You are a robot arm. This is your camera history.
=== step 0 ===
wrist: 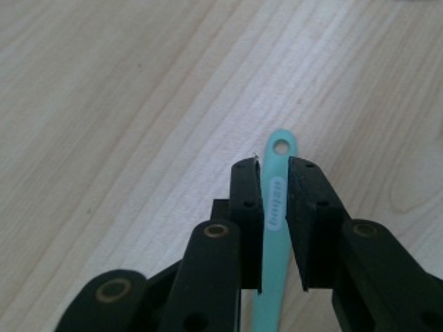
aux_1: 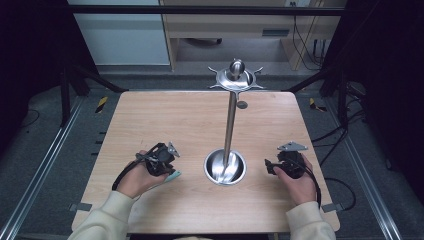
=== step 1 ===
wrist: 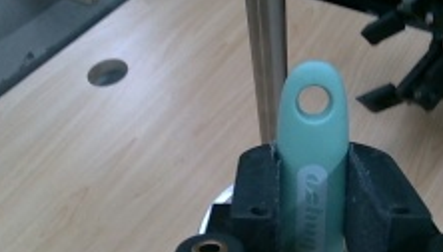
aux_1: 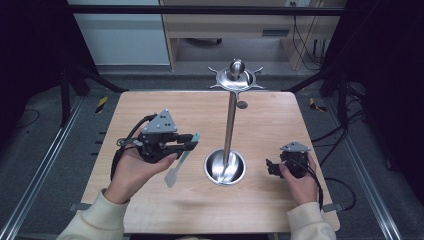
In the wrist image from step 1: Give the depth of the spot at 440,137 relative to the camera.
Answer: 421 mm
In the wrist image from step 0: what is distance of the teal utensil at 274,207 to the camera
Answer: 133 mm
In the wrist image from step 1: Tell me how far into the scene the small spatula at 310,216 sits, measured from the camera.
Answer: 108 mm
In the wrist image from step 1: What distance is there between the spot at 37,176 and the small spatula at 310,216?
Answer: 407 mm
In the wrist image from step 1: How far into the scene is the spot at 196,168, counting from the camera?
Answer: 436 mm
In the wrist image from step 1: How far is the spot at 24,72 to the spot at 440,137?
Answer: 1480 mm
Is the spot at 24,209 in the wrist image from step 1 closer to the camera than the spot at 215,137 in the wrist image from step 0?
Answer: no
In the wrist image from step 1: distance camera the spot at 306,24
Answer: 562 mm
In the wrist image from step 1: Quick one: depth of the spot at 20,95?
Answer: 544 mm
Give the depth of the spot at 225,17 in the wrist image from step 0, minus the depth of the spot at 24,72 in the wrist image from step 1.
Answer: -1429 mm
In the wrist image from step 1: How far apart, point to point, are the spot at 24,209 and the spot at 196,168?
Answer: 168 mm
